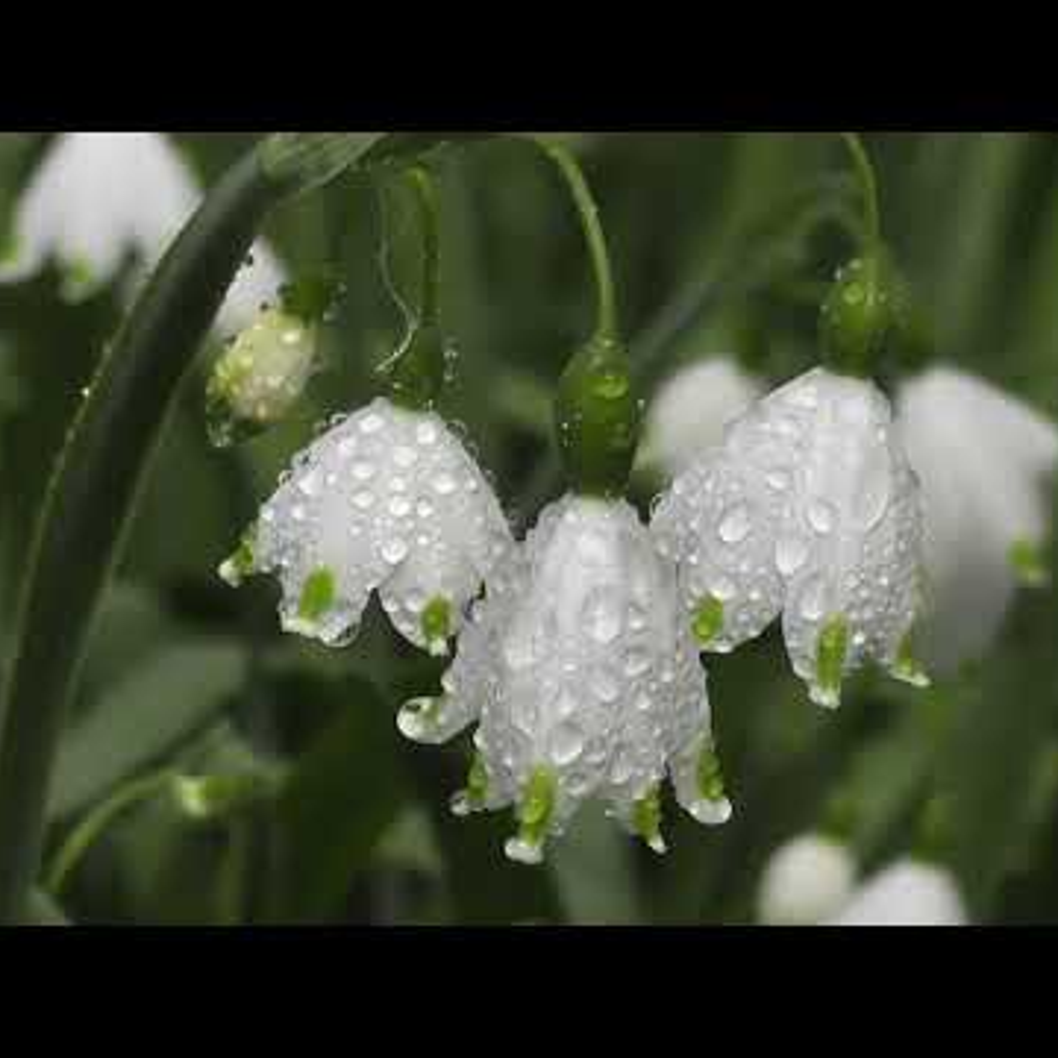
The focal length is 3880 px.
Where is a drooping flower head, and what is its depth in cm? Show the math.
Position in the image: (583, 633)
Opposite edges: (536, 862), (577, 168)
Span in pixels = sqrt((577 - 536)^2 + (862 - 168)^2) = 695 px
Physical span ≈ 3.9 cm
Distance = focal length * physical span / span in pixels = 3880 * 3.9 / 695 = 21.8 cm
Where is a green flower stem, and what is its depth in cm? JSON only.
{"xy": [110, 504], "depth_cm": 23.0}
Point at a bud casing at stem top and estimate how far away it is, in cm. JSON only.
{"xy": [598, 418], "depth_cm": 22.2}
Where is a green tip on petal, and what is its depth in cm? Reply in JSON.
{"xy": [533, 818], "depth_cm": 21.6}
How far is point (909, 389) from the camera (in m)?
0.315
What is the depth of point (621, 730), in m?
0.218
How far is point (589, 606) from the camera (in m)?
0.220
